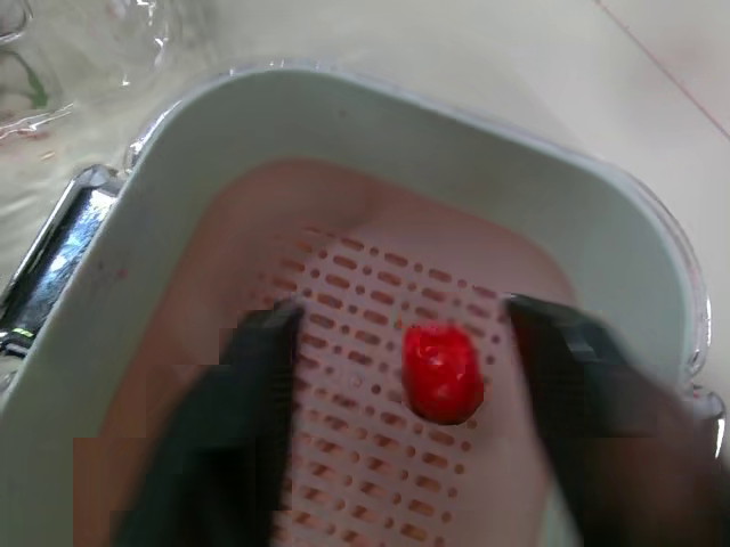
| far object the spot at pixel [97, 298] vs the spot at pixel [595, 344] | the spot at pixel [97, 298] |
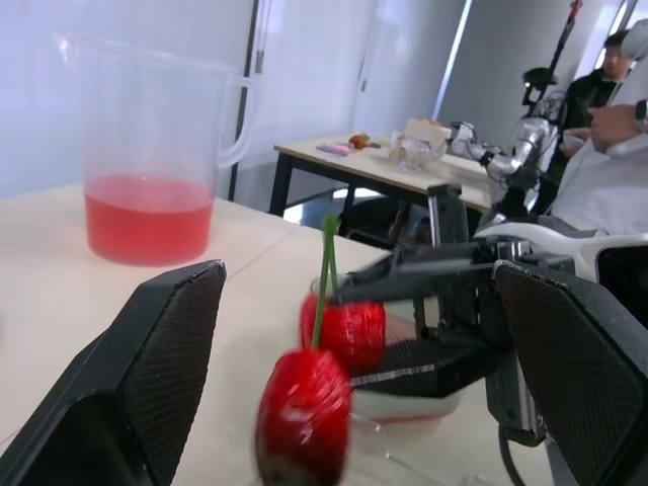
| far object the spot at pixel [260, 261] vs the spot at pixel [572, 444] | the spot at pixel [260, 261] |
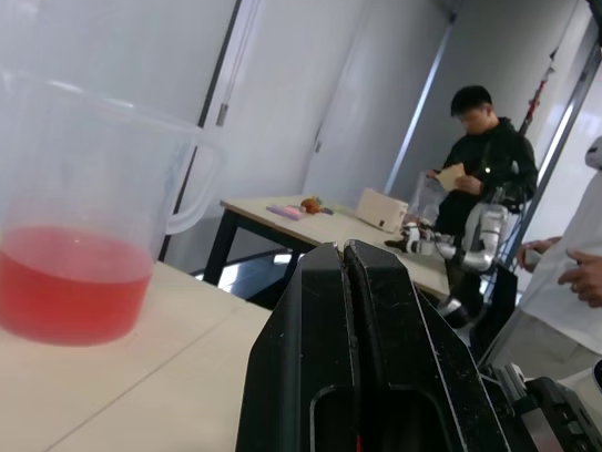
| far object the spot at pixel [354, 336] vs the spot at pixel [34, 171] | the spot at pixel [34, 171] |
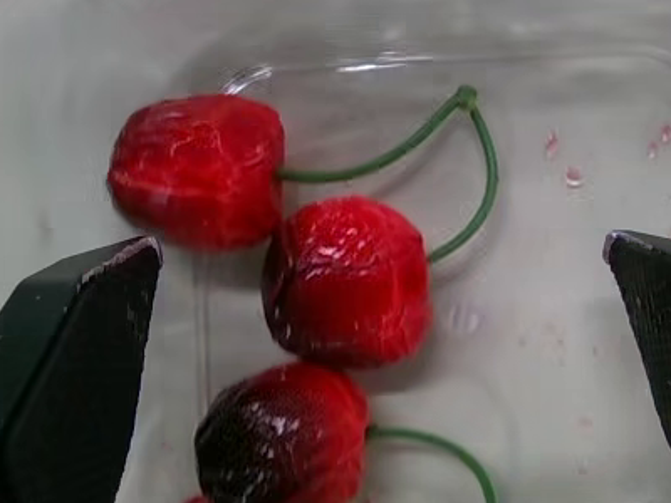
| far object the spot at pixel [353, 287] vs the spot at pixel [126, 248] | the spot at pixel [353, 287] |
